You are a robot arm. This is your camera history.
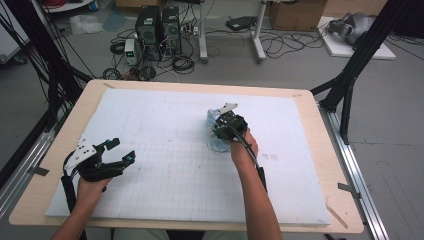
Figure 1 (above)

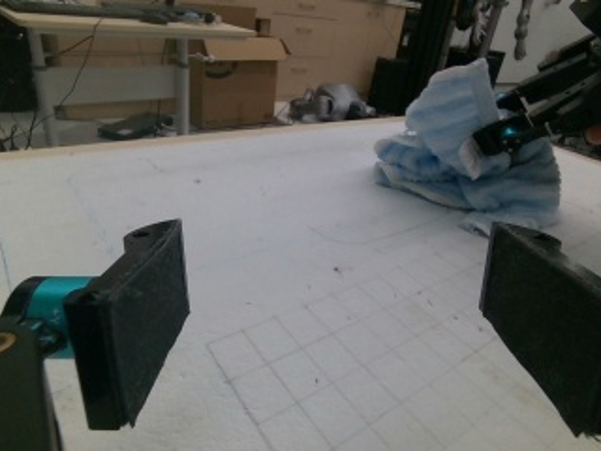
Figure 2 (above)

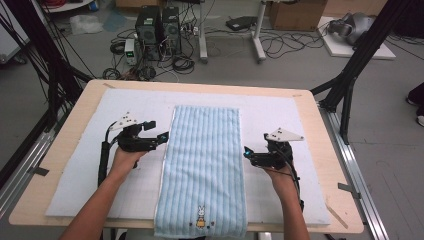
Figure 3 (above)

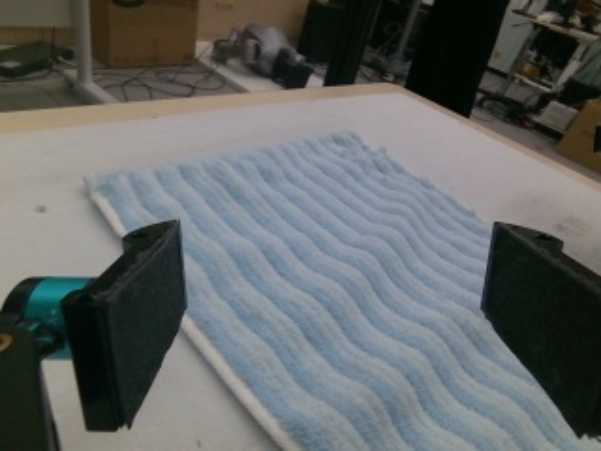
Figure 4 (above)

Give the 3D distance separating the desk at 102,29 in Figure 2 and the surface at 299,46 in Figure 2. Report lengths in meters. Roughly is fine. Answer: 1.72 m
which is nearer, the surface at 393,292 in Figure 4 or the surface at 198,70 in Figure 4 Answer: the surface at 393,292 in Figure 4
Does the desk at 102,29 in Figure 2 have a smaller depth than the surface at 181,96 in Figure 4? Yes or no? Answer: yes
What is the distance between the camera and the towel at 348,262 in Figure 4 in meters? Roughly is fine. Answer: 0.25 m
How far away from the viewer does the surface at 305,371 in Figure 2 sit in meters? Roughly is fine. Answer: 0.19 m
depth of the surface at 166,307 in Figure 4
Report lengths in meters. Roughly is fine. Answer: 0.09 m
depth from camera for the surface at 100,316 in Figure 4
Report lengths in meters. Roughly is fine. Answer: 0.06 m
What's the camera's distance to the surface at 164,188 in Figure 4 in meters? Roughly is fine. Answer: 0.27 m
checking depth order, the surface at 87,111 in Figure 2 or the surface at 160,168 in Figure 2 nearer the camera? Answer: the surface at 160,168 in Figure 2
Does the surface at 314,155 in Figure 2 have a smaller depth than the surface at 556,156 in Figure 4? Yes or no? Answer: yes
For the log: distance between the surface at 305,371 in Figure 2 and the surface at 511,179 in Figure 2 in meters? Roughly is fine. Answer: 0.27 m
